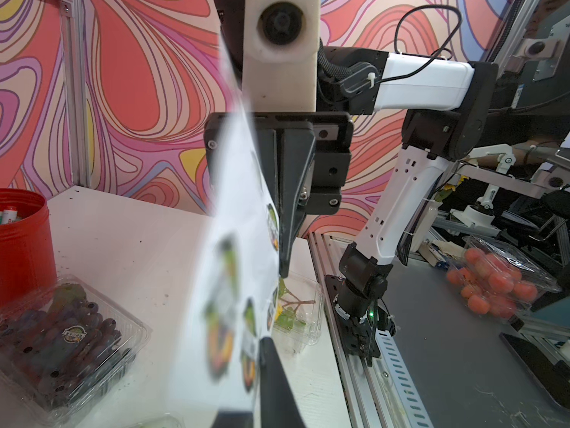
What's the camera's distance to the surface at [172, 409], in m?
Approximately 0.329 m.
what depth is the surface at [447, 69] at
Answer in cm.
It's 35.7 cm away.
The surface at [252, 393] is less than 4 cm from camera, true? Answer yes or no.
No.
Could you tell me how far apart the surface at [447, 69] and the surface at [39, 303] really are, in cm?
62.0 cm
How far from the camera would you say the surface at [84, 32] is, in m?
Somewhere near 0.595 m.
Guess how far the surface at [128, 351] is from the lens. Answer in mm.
Around 328 mm.
